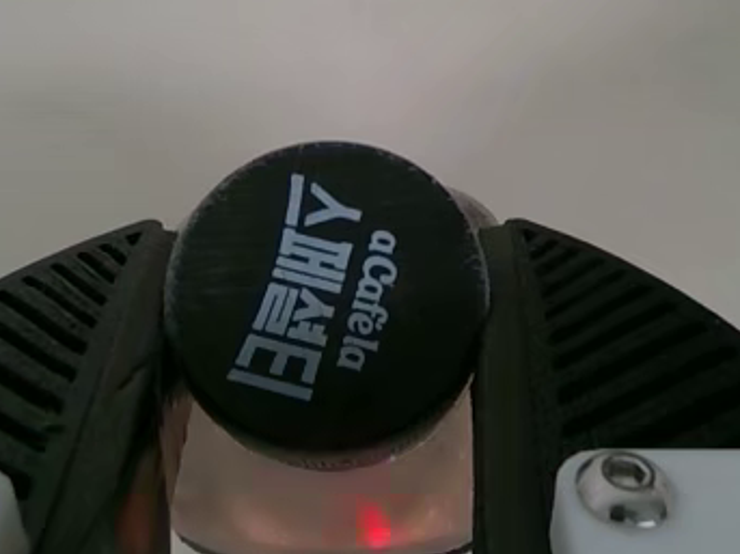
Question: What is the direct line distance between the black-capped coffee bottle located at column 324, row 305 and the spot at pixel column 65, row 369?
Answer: The spot at pixel column 65, row 369 lies at a distance from the black-capped coffee bottle located at column 324, row 305 of about 3.0 cm.

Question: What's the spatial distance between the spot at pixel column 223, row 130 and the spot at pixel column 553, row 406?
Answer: The straight-line distance between the spot at pixel column 223, row 130 and the spot at pixel column 553, row 406 is 22.5 cm.

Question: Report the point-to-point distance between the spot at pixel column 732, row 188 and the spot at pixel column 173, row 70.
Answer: The spot at pixel column 732, row 188 and the spot at pixel column 173, row 70 are 20.5 cm apart.

